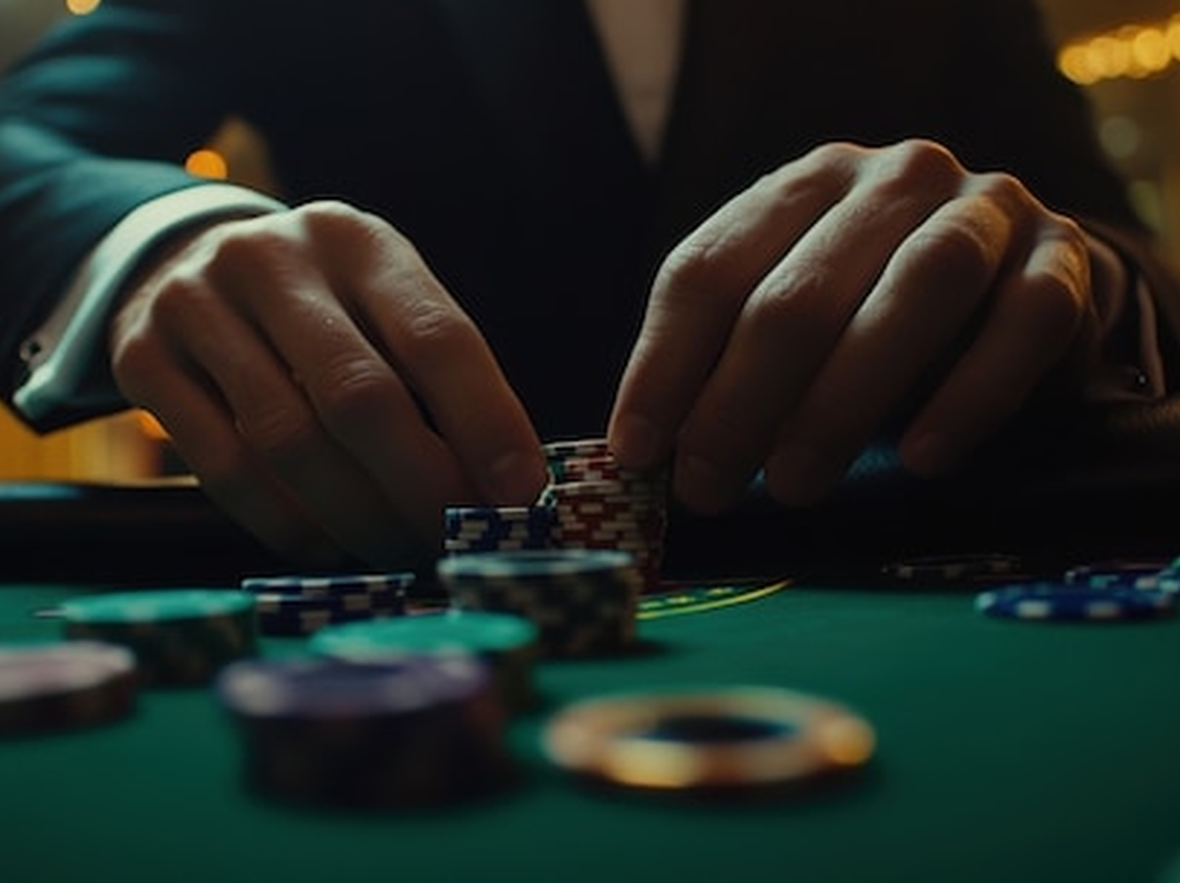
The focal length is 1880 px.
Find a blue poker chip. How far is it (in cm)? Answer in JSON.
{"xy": [1073, 602], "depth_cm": 35.0}
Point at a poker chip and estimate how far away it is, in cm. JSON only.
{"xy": [707, 739], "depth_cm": 26.2}
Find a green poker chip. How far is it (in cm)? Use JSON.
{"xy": [446, 640], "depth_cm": 30.2}
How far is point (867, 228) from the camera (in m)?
0.466
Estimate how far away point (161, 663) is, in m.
0.321
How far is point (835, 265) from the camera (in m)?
0.459
